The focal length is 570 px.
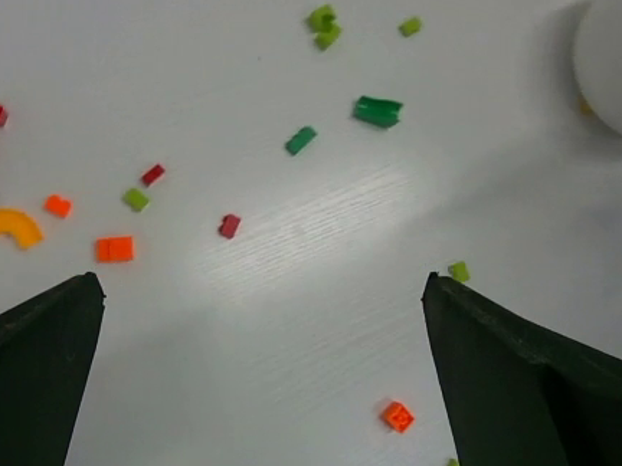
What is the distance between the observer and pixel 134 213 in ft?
1.30

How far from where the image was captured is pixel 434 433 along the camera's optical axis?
44.5 centimetres

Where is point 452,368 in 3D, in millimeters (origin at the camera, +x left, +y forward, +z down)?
(-32, 129, 31)

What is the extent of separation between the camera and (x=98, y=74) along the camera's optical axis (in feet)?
1.31

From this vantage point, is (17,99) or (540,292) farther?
(540,292)

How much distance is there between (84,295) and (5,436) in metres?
0.04

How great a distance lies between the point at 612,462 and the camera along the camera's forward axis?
6.7 centimetres

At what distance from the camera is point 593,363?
0.288 feet

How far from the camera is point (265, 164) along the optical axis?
0.43 metres

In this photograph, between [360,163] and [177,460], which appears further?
[360,163]

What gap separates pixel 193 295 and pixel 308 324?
0.09 meters

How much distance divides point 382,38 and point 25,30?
0.908 feet

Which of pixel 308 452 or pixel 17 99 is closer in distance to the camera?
pixel 17 99

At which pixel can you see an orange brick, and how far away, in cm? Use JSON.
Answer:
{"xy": [115, 249], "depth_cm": 38.2}

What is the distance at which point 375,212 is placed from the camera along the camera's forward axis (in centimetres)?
45.1

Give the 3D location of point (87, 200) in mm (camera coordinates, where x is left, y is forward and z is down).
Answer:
(158, 389, -23)

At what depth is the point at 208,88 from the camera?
16.63 inches

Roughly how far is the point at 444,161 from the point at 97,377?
0.32m
